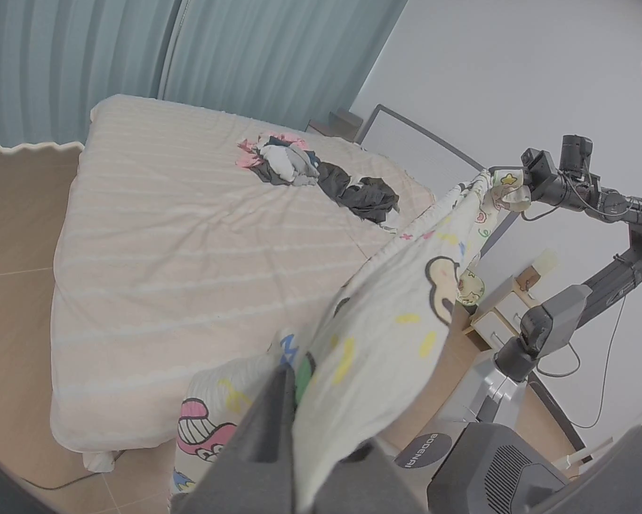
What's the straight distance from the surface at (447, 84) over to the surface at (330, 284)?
1.914m.
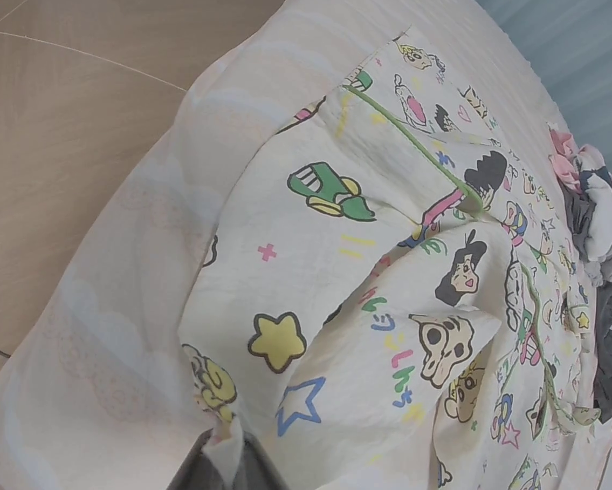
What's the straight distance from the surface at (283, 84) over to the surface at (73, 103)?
0.628m.
